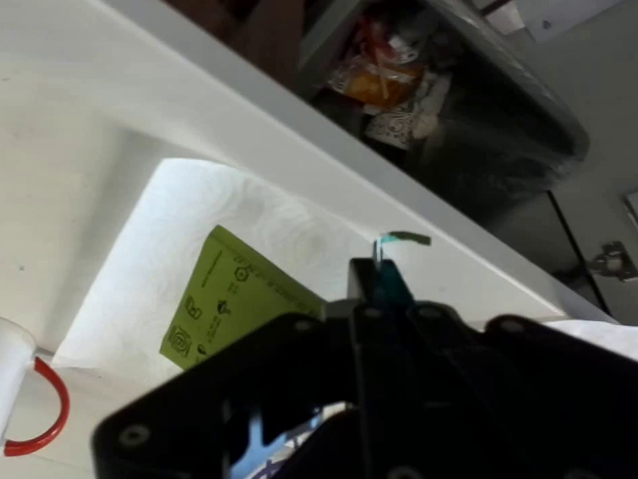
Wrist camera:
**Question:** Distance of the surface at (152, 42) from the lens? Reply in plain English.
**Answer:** The surface at (152, 42) sits 23.6cm from the camera.

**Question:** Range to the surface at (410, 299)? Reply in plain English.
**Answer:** The distance from the camera to the surface at (410, 299) is 14.1cm.

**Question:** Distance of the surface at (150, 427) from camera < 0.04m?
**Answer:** no

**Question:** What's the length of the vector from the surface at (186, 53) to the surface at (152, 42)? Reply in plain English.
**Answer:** Going straight from the surface at (186, 53) to the surface at (152, 42) covers 1.7cm.

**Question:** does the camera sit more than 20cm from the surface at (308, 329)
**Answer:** no

